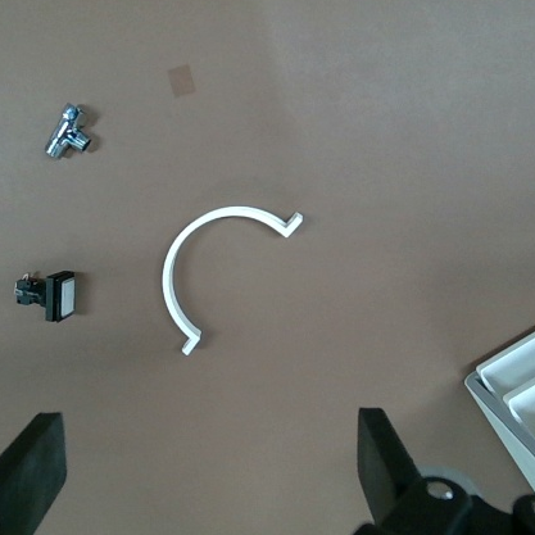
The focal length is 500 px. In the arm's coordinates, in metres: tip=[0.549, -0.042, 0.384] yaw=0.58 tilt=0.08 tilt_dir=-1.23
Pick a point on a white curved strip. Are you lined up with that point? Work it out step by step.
White curved strip: at (285, 227)
Spot straight below the gripper: (242, 232)
Gap right in the picture ~ 0.046 m
Gap up in the picture ~ 0.007 m
Picture right, in the arm's axes = (cos(yaw), sin(yaw)) = (cos(0.58), sin(0.58)) = (0.836, 0.548)
Picture up, in the arm's axes = (-sin(yaw), cos(yaw)) = (-0.548, 0.836)
Move = gap right * picture right + gap up * picture up = 0.046 * (0.836, 0.548) + 0.007 * (-0.548, 0.836) = (0.035, 0.031) m
Goal = tip + move = (0.549, -0.042) + (0.035, 0.031) = (0.584, -0.011) m
Distance to move = sqrt(0.035**2 + 0.031**2) = 0.047 m
Lined up (within 0.02 m)? 0.047 >= 0.02, so no
